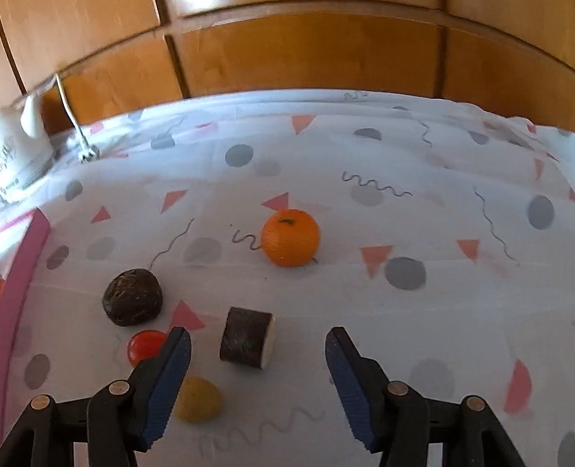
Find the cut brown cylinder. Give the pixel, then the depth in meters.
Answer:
(248, 344), 0.124 m
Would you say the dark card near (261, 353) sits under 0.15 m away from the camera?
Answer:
I can't see the dark card here.
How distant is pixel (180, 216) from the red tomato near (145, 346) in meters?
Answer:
0.132 m
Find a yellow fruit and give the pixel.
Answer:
(199, 399)
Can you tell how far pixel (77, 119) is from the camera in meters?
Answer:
0.401 m
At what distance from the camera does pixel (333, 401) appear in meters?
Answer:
0.126 m
